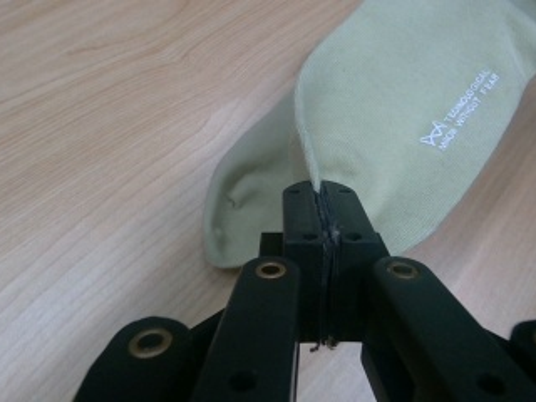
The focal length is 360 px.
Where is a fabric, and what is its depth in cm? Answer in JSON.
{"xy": [391, 124], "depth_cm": 12.3}
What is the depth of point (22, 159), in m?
0.20
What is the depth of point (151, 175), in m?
0.20
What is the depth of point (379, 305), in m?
0.07
